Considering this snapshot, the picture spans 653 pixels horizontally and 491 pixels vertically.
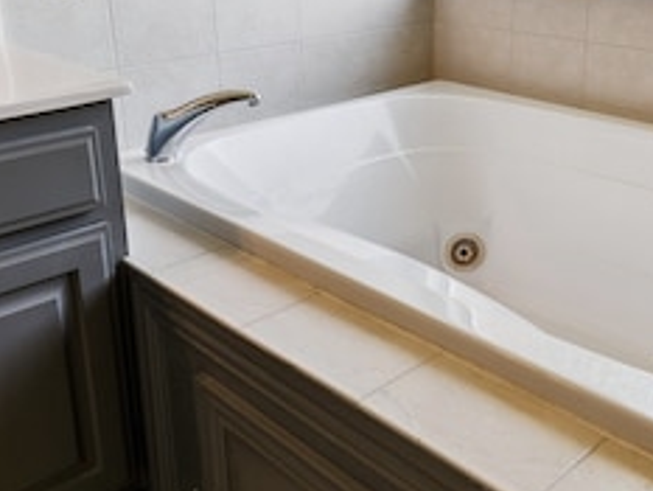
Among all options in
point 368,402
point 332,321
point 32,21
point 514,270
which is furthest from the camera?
point 514,270

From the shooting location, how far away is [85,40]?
1756mm

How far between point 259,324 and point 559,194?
987 millimetres

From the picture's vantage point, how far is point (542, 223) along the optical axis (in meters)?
1.94

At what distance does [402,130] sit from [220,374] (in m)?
1.02

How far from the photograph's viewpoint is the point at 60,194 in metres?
1.32

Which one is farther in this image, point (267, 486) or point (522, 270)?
point (522, 270)

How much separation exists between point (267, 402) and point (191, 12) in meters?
1.05

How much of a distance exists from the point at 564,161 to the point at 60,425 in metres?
1.20

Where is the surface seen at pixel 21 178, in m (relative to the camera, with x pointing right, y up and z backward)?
(-0.44, 0.11, -1.27)

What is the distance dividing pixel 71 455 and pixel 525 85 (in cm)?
139

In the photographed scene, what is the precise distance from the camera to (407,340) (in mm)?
1137

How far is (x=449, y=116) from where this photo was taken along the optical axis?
2114 millimetres

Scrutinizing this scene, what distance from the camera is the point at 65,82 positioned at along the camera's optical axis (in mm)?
1292

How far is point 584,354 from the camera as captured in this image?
100cm

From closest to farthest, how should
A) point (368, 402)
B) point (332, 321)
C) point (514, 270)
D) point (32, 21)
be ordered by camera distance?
point (368, 402) → point (332, 321) → point (32, 21) → point (514, 270)

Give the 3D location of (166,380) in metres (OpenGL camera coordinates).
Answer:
(-0.25, -0.21, -1.43)

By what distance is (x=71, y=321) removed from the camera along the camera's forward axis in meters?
1.42

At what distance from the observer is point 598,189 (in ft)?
5.97

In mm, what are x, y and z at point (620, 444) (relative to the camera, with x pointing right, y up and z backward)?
(338, -224, -903)

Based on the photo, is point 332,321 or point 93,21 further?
point 93,21

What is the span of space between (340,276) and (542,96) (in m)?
1.11
